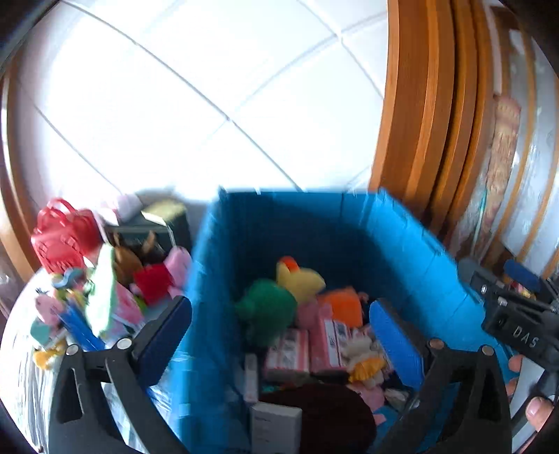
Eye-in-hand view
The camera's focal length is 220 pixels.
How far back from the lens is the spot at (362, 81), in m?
0.499 meters
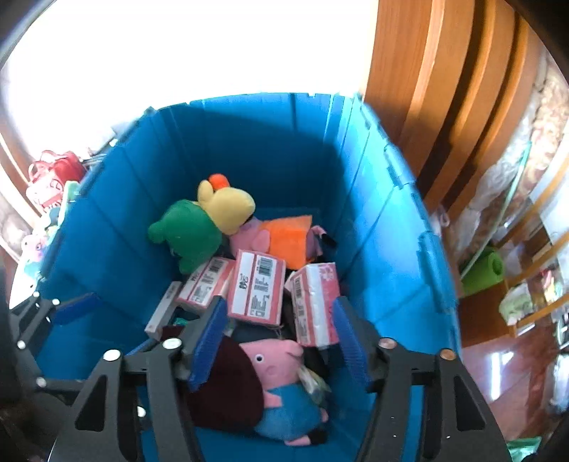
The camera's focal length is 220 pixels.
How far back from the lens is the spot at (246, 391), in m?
0.247 meters
